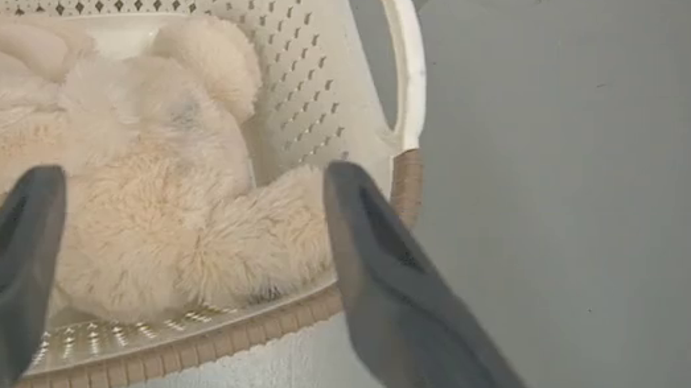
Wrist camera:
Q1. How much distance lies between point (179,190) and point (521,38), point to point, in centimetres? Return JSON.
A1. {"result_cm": 33.2}

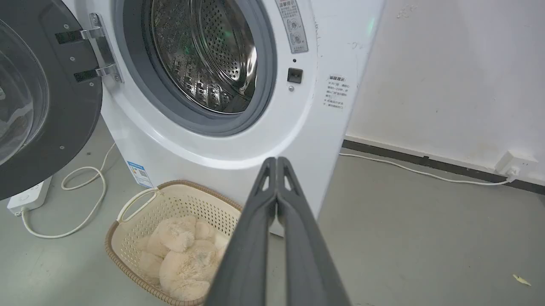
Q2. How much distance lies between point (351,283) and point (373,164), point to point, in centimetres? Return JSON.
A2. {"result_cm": 51.4}

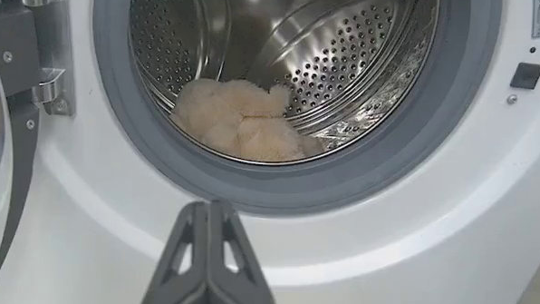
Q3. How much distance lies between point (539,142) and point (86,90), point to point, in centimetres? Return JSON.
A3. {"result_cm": 41.6}

